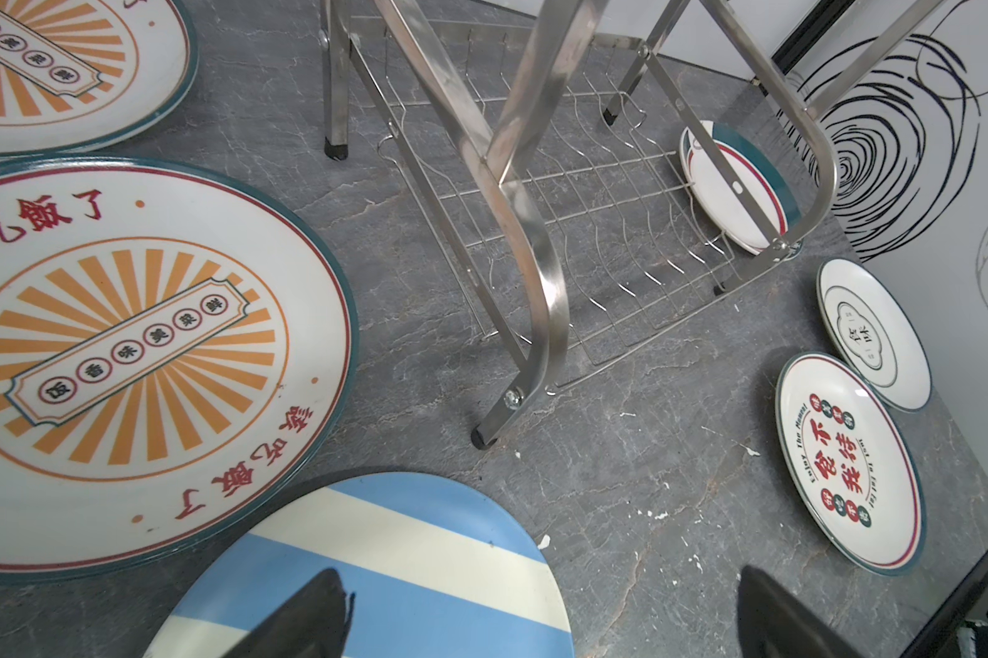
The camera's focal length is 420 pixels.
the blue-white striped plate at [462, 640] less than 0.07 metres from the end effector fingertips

no

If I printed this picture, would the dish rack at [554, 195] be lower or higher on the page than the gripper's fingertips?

The dish rack at [554, 195] is higher in the picture.

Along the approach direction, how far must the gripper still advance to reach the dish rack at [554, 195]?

Close to 35.8 centimetres.

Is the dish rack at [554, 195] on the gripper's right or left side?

Confirmed: right.

